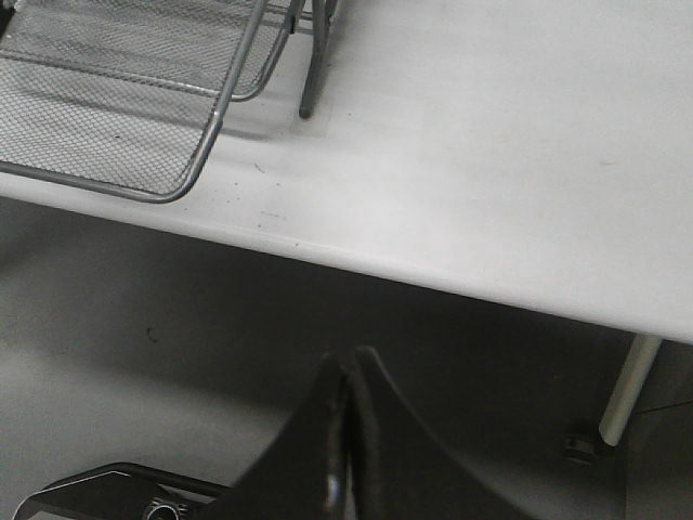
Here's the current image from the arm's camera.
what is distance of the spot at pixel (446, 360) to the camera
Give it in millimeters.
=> About 1121 mm.
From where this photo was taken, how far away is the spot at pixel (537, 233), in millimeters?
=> Depth: 399 mm.
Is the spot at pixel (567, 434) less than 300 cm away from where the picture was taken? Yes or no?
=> Yes
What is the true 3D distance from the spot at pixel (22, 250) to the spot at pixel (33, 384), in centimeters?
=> ~31.6 cm
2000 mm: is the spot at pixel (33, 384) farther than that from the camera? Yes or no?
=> No
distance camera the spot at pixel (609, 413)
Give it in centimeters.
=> Roughly 98.8 cm.
